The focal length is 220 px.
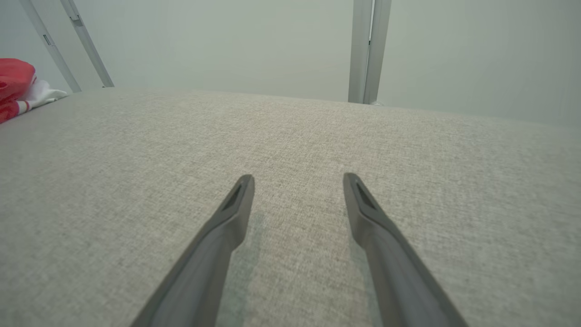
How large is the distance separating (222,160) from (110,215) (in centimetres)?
7.2

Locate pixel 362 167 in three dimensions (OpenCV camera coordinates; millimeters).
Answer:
(46, 3, 139)

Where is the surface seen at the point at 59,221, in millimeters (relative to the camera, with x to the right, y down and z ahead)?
(-136, 35, 126)

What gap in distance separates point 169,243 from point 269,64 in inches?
22.76

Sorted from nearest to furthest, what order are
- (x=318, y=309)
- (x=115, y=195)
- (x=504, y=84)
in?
(x=318, y=309)
(x=115, y=195)
(x=504, y=84)

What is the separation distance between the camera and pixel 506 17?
1.208 feet

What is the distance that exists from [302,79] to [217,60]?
0.27m

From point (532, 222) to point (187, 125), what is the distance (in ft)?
0.82

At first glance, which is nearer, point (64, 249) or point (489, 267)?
point (489, 267)

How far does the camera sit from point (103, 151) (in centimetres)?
18.8

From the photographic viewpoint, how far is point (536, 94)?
0.41m

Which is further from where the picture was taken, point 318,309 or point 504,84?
point 504,84

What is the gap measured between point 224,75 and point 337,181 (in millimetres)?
656

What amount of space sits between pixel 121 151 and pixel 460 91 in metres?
0.59

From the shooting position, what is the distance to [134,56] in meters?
0.79

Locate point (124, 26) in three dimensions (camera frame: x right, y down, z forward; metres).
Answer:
(-0.557, -0.458, 0.727)

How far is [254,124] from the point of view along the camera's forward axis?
20.1 cm

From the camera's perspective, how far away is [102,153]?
18.4 centimetres

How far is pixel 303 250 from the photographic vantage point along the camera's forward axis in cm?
9.8

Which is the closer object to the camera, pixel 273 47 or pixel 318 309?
pixel 318 309

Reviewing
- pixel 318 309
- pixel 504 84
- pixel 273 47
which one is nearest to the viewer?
pixel 318 309

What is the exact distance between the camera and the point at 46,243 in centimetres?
11.4

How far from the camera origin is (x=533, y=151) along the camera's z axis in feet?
0.47
